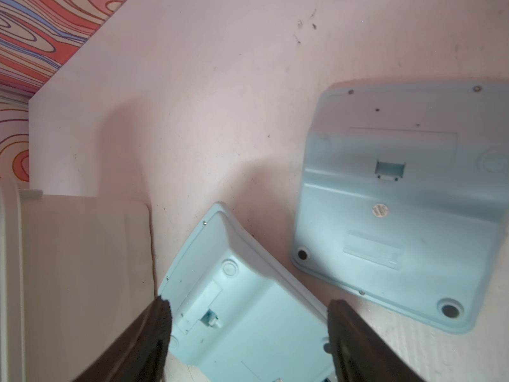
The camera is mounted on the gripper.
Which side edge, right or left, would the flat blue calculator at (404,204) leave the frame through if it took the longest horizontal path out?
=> left
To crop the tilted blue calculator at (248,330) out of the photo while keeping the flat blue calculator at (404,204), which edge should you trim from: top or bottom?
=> bottom
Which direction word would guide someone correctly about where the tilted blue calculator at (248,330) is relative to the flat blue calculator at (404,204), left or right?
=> left
